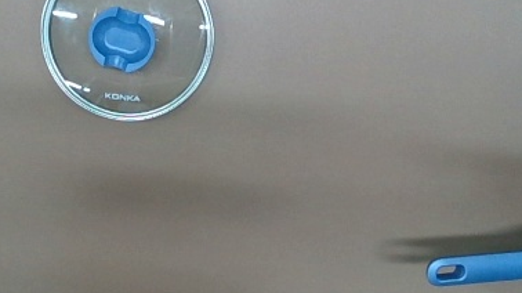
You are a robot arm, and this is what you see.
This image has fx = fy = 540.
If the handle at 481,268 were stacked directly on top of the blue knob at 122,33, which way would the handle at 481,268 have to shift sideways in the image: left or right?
left
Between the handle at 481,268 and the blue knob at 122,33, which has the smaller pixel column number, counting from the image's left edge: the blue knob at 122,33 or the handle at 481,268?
the blue knob
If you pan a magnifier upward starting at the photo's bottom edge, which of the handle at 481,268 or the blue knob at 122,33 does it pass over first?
the handle
